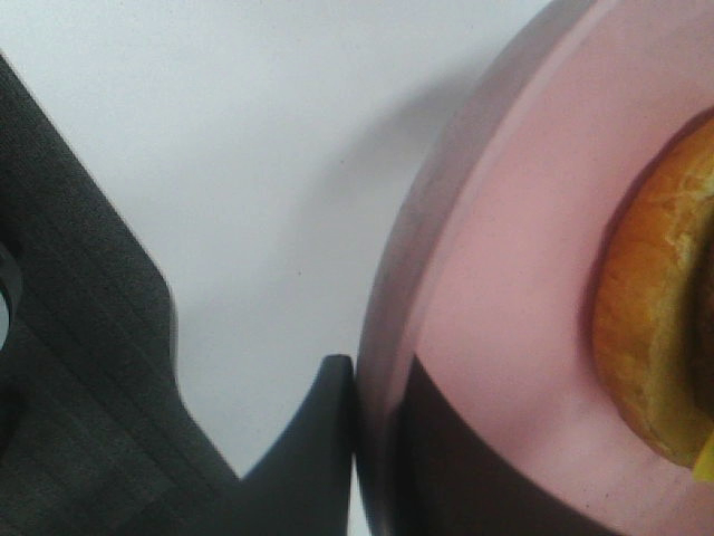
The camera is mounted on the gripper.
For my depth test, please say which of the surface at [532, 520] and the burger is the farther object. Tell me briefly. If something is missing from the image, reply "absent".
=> The burger sits farther back.
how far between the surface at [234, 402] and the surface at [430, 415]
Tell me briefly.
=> ~0.179 m
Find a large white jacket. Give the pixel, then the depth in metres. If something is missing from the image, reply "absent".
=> absent
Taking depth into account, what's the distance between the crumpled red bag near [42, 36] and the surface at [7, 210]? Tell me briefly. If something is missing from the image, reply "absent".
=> absent
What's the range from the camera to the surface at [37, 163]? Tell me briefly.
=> Estimated at 0.871 m.
